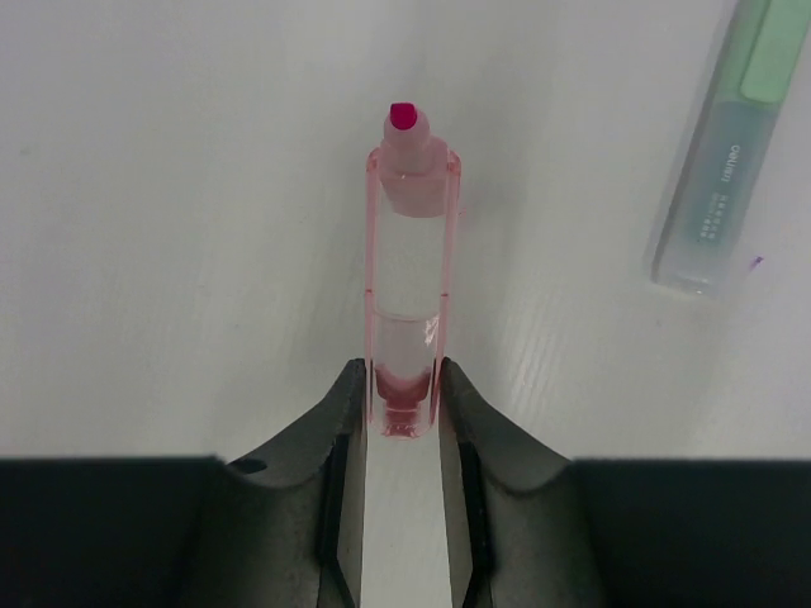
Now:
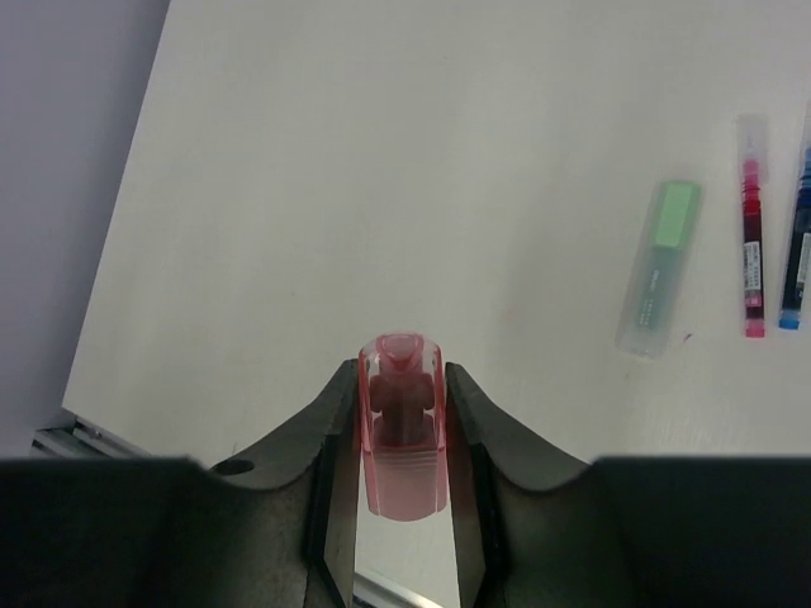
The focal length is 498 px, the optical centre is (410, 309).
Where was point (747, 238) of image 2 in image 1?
out of view
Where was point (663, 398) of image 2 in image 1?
[712, 359]
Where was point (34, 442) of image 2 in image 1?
out of view
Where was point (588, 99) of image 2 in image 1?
out of view
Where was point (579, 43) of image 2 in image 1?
out of view
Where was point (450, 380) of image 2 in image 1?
on the gripper
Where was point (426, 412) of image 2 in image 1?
moved
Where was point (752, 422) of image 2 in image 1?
out of view
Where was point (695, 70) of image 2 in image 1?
out of view
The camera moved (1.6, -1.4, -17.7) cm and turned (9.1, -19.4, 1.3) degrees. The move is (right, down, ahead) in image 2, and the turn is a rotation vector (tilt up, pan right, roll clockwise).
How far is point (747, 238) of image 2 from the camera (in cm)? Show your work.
In image 1: out of view, so can't triangulate
Depth ~ 30.5 cm
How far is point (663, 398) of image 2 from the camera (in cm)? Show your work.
In image 1: (712, 359)
Lens distortion: small
Corrected for the turn = (712, 359) rotated by (-9.1, 19.4, -1.3) degrees = (1039, 463)
Parallax in x = 1039 - 663 = 376 px
Pixels from centre = 1039 - 410 = 629 px
Depth = (focal length * move right - pixels from centre * move ahead) / parallax = (498 * 1.6 - 629 * (-17.7)) / 376 = (796.8 - (-11133.3)) / 376 = 11930.1 / 376 = 31.7 cm
